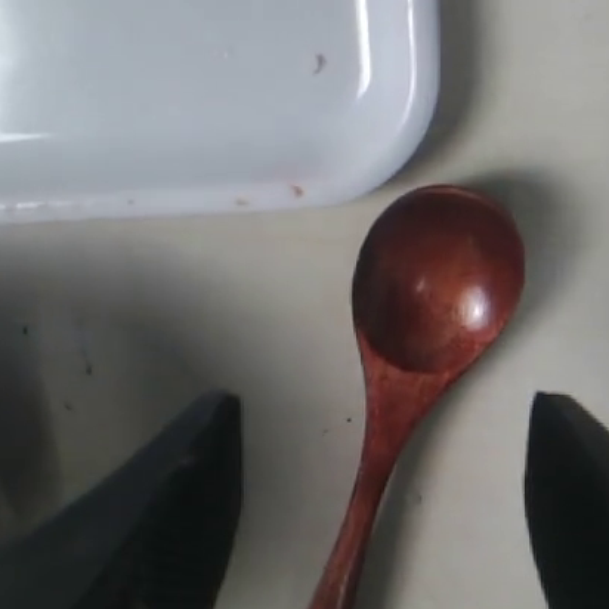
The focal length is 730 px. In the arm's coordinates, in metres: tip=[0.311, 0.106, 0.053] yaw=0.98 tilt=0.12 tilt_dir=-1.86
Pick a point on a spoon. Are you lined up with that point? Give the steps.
Spoon: pixel (441, 262)
Going straight down, the gripper lands at: (411, 309)
Gap right in the image: about 0.006 m
Gap up in the image: about 0.011 m
Image right, in the arm's axes = (cos(yaw), sin(yaw)) = (cos(0.98), sin(0.98)) = (0.557, 0.830)
Image up, in the arm's axes = (-sin(yaw), cos(yaw)) = (-0.830, 0.557)
Move = gap right * image right + gap up * image up = 0.006 * (0.557, 0.830) + 0.011 * (-0.830, 0.557) = (-0.006, 0.011) m
Goal = tip + move = (0.311, 0.106) + (-0.006, 0.011) = (0.305, 0.117) m
Distance to move = sqrt((-0.006)^2 + 0.011^2) = 0.013 m
Lined up (within 0.02 m)? 0.013 < 0.02, so yes
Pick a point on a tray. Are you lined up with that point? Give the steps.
Tray: pixel (116, 70)
Going straight down, the gripper lands at: (411, 309)
Gap right in the image: about -0.074 m
Gap up in the image: about 0.046 m
Image right, in the arm's axes = (cos(yaw), sin(yaw)) = (cos(0.98), sin(0.98)) = (0.557, 0.830)
Image up, in the arm's axes = (-sin(yaw), cos(yaw)) = (-0.830, 0.557)
Move = gap right * image right + gap up * image up = -0.074 * (0.557, 0.830) + 0.046 * (-0.830, 0.557) = (-0.079, -0.036) m
Goal = tip + move = (0.311, 0.106) + (-0.079, -0.036) = (0.232, 0.070) m
Distance to move = sqrt((-0.079)^2 + (-0.036)^2) = 0.087 m
Lined up (within 0.02 m)? 0.087 >= 0.02, so no
